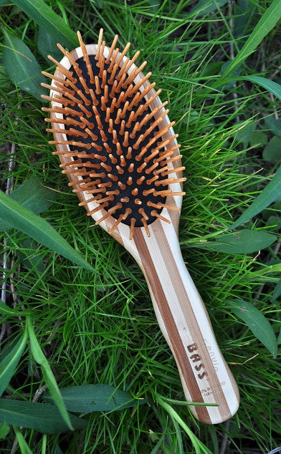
Q1. open gripper how much for the hairbrush at 137,198 (cm)? Just the number.
A1. 5.8

Q2. open gripper how much for the brush handle at 187,327 (cm)? Just the number.
A2. 2.9

Q3. Can you estimate how long the broad green leaf at 48,374 is (cm)? Just the number.
A3. 6.1

Q4. Straight-line distance, the broad green leaf at 48,374 to the hairbrush at 137,198 (cm)? Just the number.
A4. 11.4

